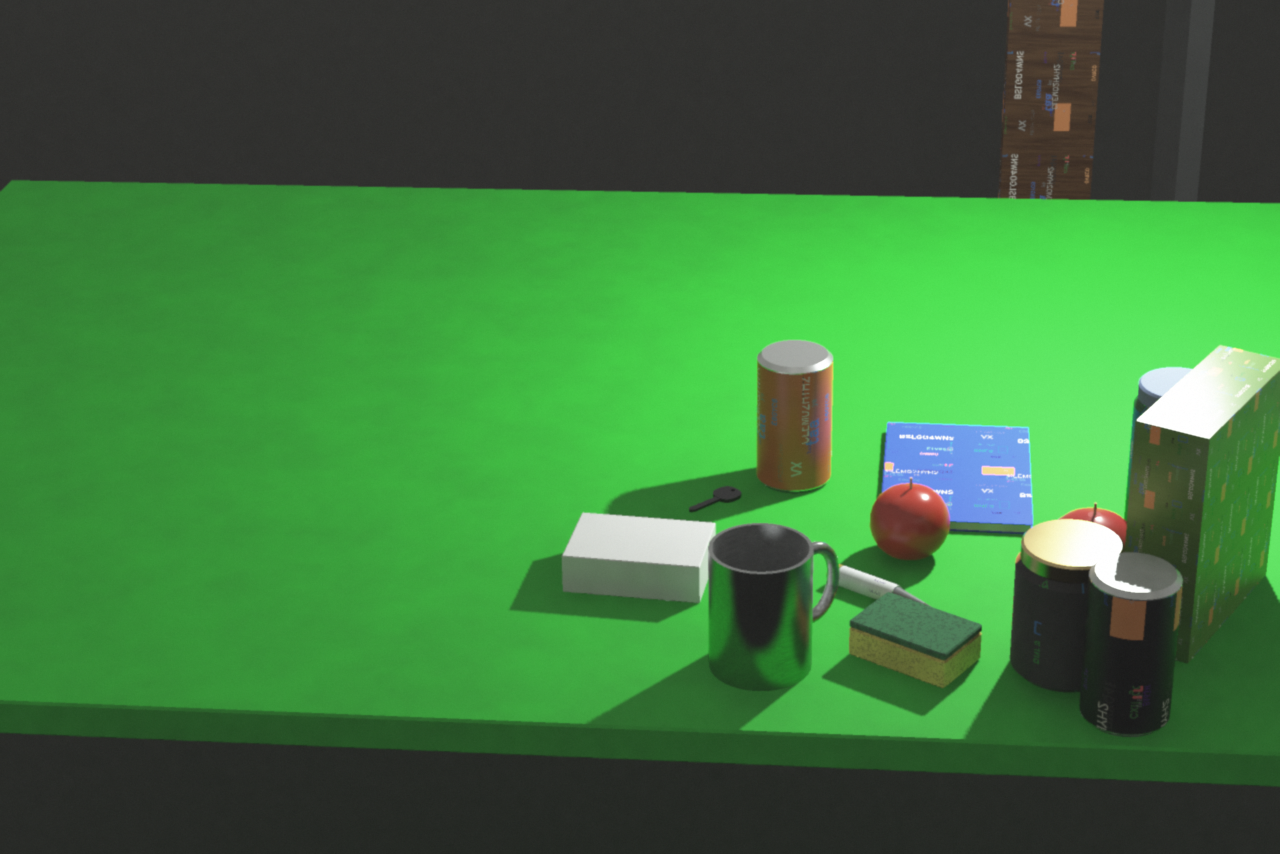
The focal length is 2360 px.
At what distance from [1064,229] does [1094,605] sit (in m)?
1.02

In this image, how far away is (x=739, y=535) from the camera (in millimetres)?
1813

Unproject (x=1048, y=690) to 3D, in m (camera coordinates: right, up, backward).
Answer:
(0.308, -0.199, -1.783)

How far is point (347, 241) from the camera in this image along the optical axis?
8.680ft

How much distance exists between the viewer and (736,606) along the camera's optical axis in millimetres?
1762

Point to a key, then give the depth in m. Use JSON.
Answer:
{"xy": [718, 496], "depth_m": 2.068}

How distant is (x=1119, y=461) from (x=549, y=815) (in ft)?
3.49

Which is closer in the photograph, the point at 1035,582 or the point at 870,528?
the point at 1035,582

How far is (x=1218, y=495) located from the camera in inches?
69.95

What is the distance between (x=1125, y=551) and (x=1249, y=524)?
0.405 ft

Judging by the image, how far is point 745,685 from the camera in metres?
1.79

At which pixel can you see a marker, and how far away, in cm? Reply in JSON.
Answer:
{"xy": [870, 584], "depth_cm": 190.3}

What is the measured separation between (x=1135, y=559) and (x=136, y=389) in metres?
1.04

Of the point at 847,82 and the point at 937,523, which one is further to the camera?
the point at 847,82

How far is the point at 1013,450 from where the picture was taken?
6.971ft

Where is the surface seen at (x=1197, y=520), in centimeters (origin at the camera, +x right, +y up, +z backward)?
(41.6, -7.0, -175.9)

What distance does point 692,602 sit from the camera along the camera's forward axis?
6.267 feet

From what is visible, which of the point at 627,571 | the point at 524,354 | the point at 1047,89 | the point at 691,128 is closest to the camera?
the point at 627,571

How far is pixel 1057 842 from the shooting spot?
285.0cm
